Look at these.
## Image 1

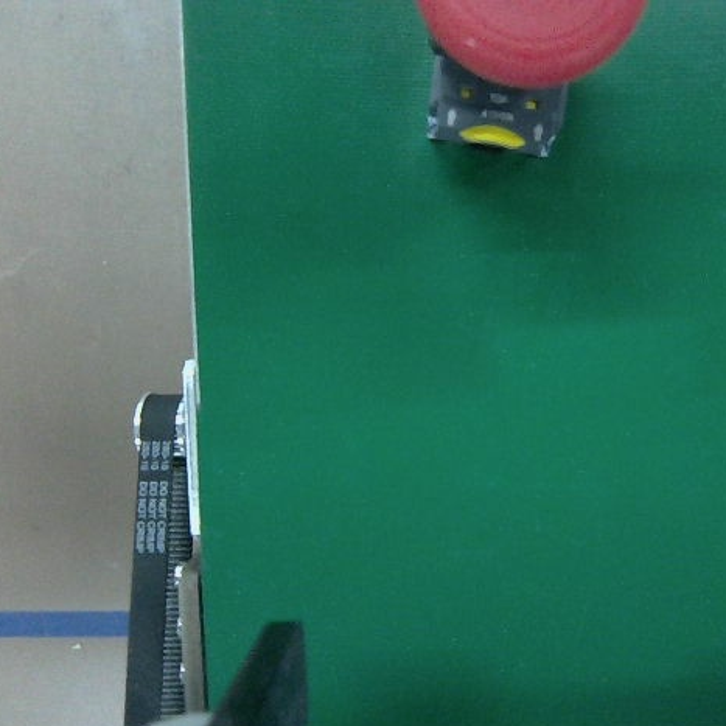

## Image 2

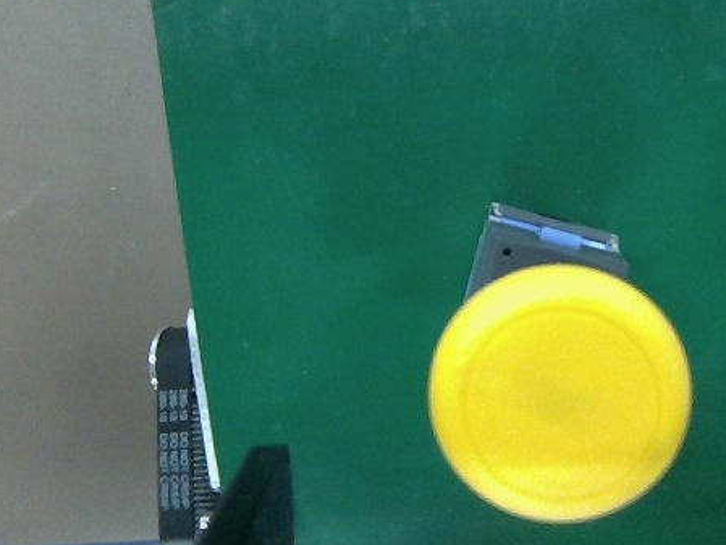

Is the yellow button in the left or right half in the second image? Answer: Right
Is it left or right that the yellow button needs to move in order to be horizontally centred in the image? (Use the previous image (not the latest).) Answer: Left
